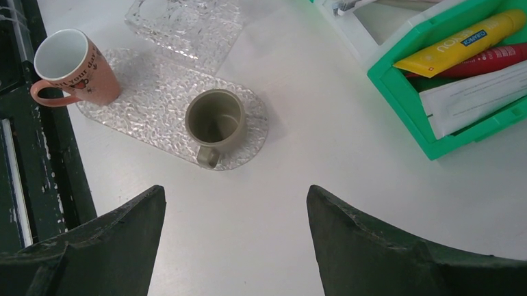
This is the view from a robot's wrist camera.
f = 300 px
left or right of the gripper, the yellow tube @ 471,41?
right
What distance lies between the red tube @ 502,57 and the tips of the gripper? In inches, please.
13.5 in
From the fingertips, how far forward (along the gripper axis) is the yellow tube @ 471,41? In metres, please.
0.194 m
